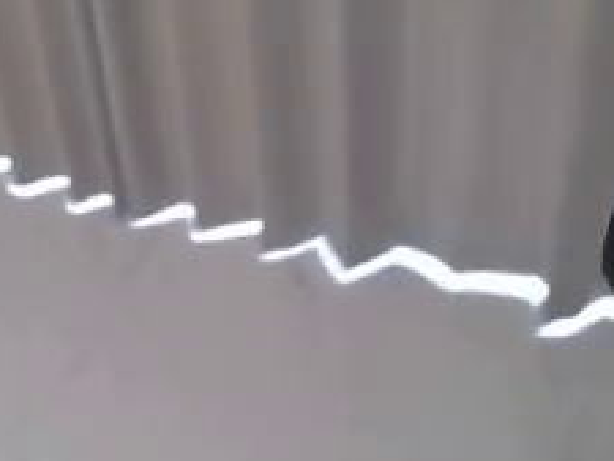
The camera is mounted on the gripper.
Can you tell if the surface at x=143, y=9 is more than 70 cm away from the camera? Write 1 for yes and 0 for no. 1
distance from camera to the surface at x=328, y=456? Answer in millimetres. 1334 mm
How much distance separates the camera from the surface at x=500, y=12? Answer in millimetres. 1391 mm
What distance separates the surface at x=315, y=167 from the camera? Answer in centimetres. 167.1 cm
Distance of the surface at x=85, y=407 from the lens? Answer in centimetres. 139.3 cm
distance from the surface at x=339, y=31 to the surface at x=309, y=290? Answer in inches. 18.3 in
